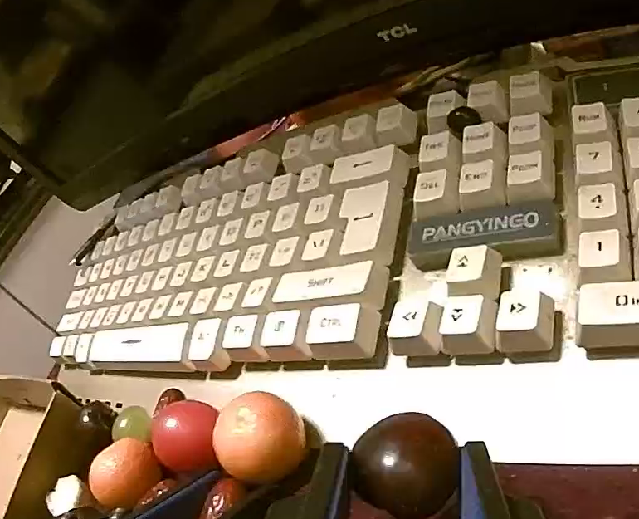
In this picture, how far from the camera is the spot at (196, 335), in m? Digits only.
0.23
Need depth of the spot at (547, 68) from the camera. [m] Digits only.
0.19
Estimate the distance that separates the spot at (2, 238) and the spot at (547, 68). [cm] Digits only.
106
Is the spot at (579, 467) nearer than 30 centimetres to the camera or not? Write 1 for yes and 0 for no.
1
